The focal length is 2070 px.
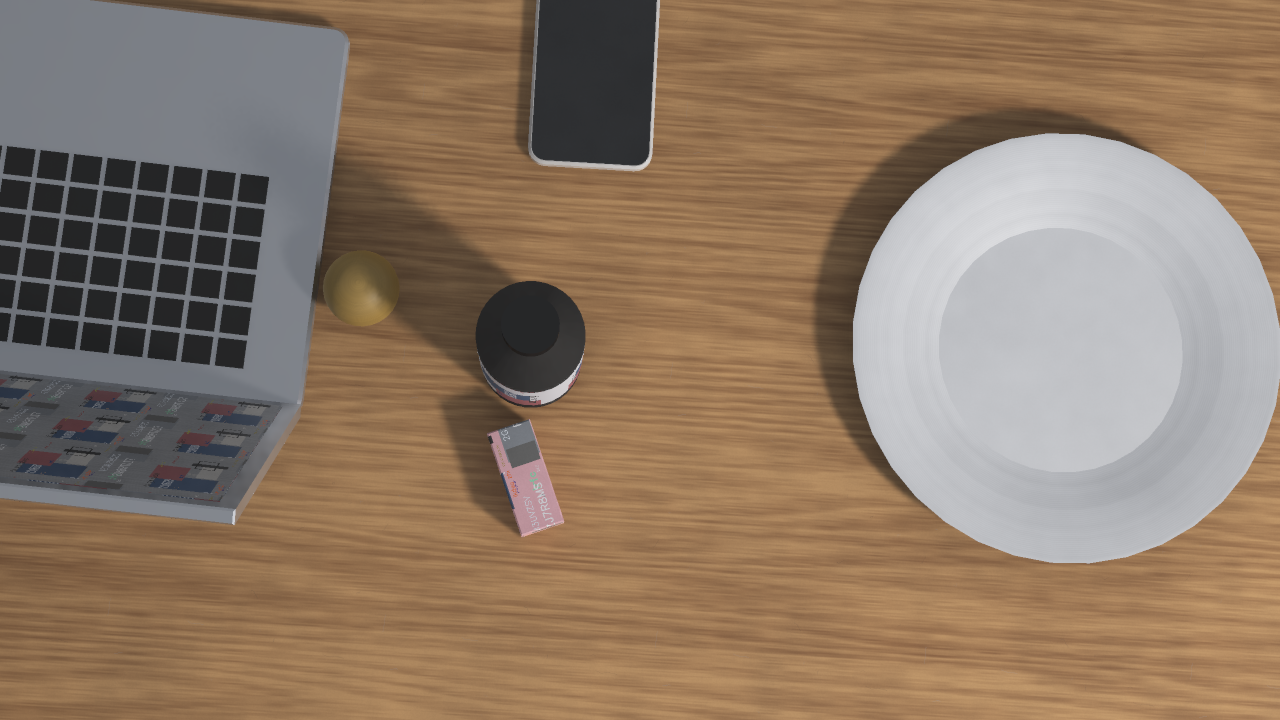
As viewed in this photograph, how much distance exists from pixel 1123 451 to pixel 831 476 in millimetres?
170

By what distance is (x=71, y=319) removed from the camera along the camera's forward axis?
3.830 feet

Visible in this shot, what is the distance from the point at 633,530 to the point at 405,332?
17.3 cm

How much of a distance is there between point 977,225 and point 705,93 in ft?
0.579

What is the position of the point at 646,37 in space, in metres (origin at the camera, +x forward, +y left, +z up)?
(1.207, -0.004, 0.188)

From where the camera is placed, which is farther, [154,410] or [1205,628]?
[1205,628]

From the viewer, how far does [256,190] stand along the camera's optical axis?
118.1cm

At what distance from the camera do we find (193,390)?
3.825ft

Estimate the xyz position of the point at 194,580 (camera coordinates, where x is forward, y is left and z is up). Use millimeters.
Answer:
(1165, 251, -124)

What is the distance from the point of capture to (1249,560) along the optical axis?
1.196 m

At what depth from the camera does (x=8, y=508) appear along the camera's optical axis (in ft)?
3.822

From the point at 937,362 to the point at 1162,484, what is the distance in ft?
0.479

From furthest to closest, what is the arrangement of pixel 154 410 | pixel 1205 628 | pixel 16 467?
pixel 1205 628 > pixel 154 410 > pixel 16 467

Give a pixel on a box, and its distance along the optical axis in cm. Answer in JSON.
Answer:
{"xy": [525, 478], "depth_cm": 115.5}

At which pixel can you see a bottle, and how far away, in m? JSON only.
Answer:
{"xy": [530, 343], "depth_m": 1.053}

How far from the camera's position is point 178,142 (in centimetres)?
118.3

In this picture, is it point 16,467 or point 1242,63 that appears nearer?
point 16,467

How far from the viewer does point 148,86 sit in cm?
118.6

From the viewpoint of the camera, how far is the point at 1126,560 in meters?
1.192
